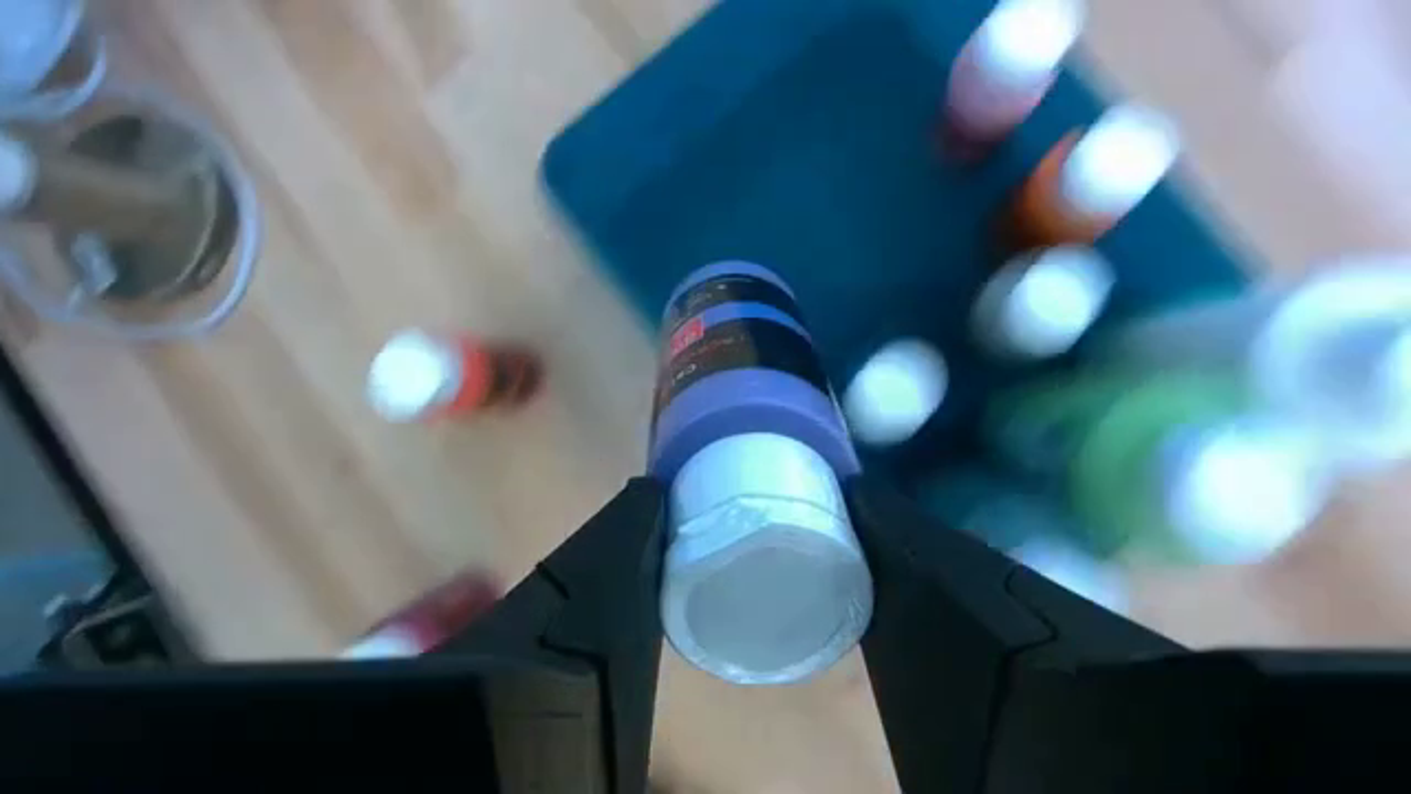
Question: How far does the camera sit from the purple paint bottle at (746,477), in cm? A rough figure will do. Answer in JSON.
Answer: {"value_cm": 9}

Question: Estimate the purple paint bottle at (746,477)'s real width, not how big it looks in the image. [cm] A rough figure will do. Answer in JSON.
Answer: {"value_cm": 3}

